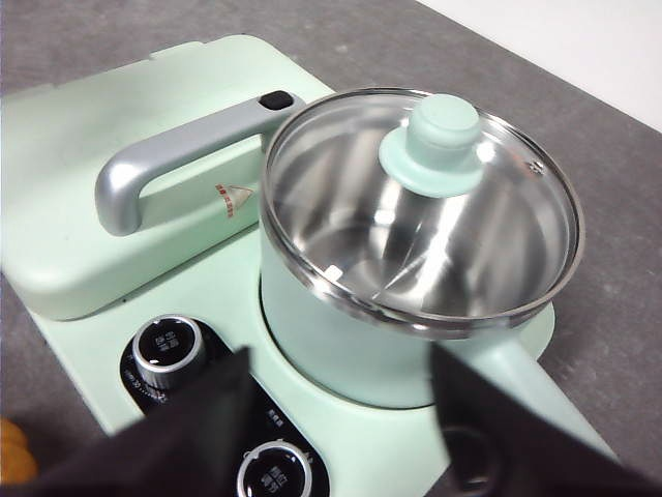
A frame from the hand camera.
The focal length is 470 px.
Between the knob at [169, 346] and the lid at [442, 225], which has the larger pixel column number, counting from the image's left edge: the knob or the lid? -> the lid
Trimming the image upward from its lower edge, which of the lid or the knob is the first to be trimmed off? -> the knob
If x increases rightward in the image, is the image x of the lid minus the image x of the knob positive or negative? -> positive
